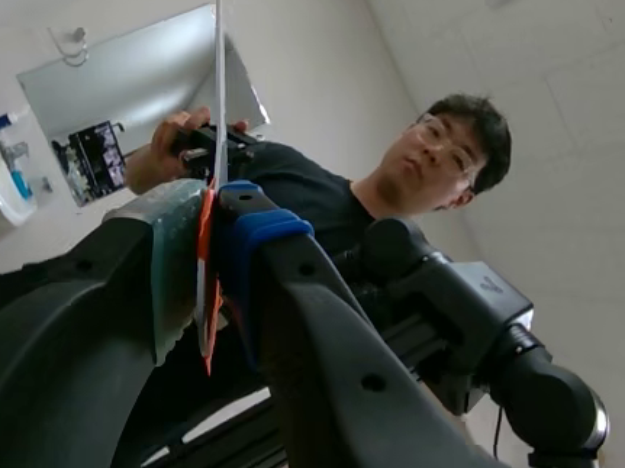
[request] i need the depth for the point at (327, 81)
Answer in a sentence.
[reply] Seen from the camera, the point at (327, 81) lies at a depth of 247.9 cm.
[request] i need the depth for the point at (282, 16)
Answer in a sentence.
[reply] Seen from the camera, the point at (282, 16) lies at a depth of 237.8 cm.
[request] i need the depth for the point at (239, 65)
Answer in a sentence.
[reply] Seen from the camera, the point at (239, 65) lies at a depth of 238.0 cm.
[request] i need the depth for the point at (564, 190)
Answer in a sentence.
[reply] Seen from the camera, the point at (564, 190) lies at a depth of 200.5 cm.
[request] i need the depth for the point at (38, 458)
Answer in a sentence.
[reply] Seen from the camera, the point at (38, 458) lies at a depth of 6.4 cm.
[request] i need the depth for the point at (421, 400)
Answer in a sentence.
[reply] Seen from the camera, the point at (421, 400) lies at a depth of 6.5 cm.
